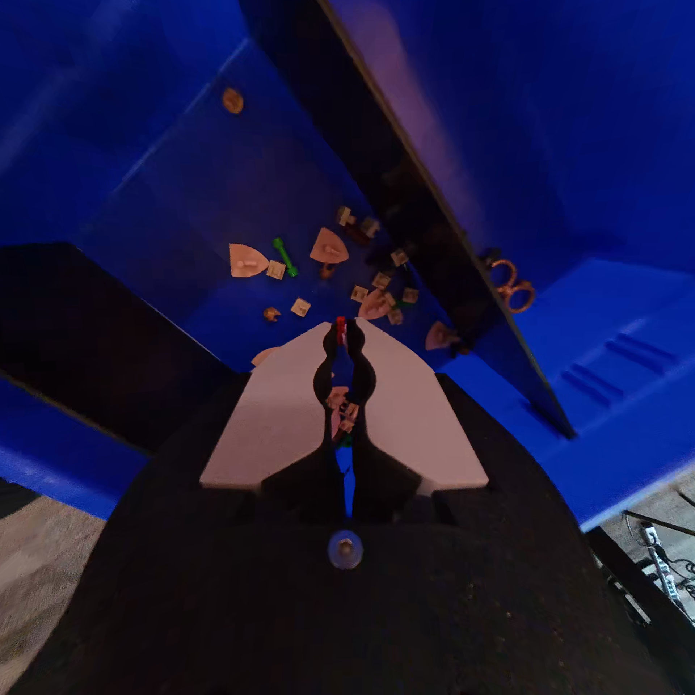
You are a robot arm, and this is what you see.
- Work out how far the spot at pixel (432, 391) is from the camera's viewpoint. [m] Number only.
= 0.088
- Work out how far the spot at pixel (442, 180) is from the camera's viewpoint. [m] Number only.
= 0.144
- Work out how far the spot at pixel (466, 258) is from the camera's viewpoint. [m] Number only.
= 0.086
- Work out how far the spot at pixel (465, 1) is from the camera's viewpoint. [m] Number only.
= 0.118
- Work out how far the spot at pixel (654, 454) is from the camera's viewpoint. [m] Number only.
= 0.105
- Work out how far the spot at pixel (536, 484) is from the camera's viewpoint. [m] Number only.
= 0.063
